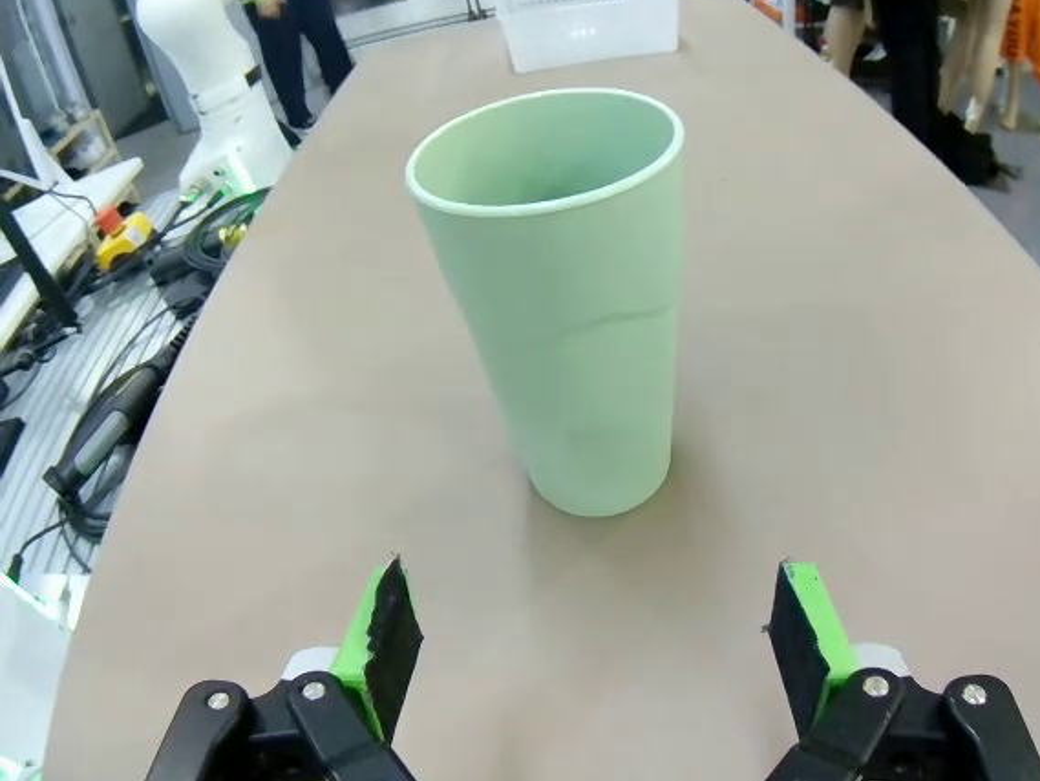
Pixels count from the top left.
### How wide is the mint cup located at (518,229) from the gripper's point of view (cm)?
7.3

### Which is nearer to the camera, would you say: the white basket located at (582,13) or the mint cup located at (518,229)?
mint cup

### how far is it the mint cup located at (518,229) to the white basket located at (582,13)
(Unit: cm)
61.1

